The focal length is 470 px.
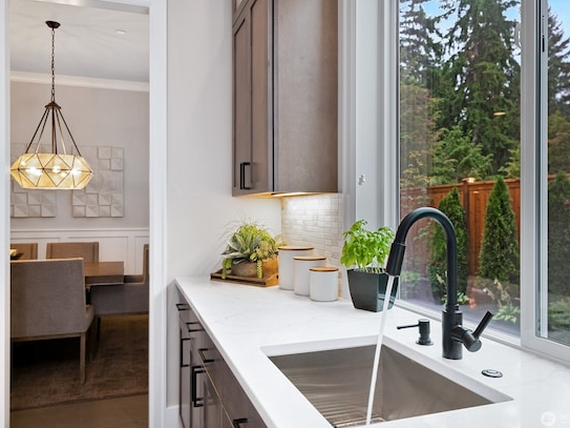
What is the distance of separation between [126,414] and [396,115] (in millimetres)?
2306

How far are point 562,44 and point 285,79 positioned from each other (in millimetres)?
1058

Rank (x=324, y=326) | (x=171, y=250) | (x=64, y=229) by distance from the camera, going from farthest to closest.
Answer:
(x=64, y=229) → (x=171, y=250) → (x=324, y=326)

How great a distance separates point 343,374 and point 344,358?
5 centimetres

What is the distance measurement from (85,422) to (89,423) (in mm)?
35

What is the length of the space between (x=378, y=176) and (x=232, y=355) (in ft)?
3.74

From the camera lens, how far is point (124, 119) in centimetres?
555

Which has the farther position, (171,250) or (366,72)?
(171,250)

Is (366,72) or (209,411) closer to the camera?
(209,411)

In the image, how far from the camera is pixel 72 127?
17.4ft

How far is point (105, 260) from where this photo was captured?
5.47m

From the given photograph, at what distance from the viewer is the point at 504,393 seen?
96 centimetres

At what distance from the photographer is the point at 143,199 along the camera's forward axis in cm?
558

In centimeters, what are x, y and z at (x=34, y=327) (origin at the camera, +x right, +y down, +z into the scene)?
(-173, 78, 322)

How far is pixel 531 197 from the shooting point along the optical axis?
126cm

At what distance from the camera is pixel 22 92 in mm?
5115

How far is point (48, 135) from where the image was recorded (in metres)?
5.23

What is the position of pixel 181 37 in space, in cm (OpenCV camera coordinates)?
(-55, -93, 248)

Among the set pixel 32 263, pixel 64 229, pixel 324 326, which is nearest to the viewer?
pixel 324 326

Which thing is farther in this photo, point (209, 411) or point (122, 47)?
point (122, 47)

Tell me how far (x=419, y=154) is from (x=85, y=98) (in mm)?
4650

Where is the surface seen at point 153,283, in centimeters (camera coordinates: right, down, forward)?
(-68, 36, 242)

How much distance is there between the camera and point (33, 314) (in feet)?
10.6
